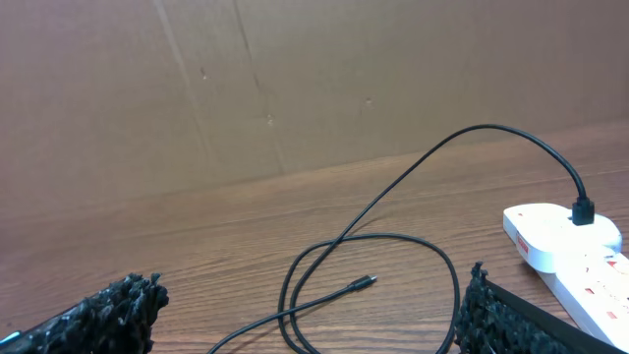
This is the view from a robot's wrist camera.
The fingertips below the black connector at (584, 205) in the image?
yes
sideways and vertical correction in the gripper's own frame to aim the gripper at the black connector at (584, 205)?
right 221 mm and down 57 mm
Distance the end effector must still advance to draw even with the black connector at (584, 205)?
154 mm
